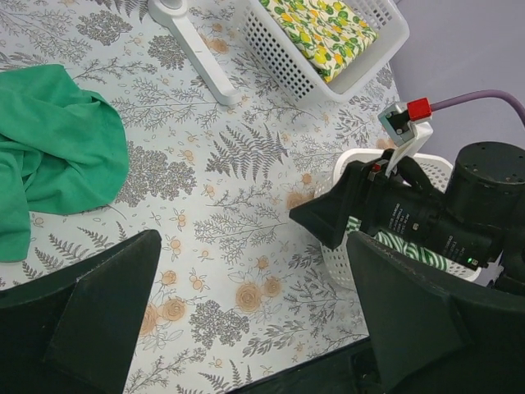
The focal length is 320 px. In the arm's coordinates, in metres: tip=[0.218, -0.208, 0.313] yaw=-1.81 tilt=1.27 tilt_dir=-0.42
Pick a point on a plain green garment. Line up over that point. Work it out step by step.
Plain green garment: at (64, 166)
Spot straight below the gripper: (132, 285)
Offset right in the picture ≈ -0.096 m
Offset up in the picture ≈ 0.127 m
Picture right, in the arm's axes = (cos(yaw), sin(yaw)) = (cos(-1.81), sin(-1.81)) = (-0.237, -0.972)
Picture up, in the arm's axes = (-sin(yaw), cos(yaw)) = (0.972, -0.237)
Move = offset right × picture right + offset up × picture up = -0.096 × (-0.237, -0.972) + 0.127 × (0.972, -0.237) = (0.146, 0.063) m
New position = tip + move = (0.218, -0.208) + (0.146, 0.063) = (0.364, -0.145) m
Distance to move = √(0.146² + 0.063²) = 0.159 m
Lined up before moving (within 0.02 m)? 0.159 ≥ 0.02, so no
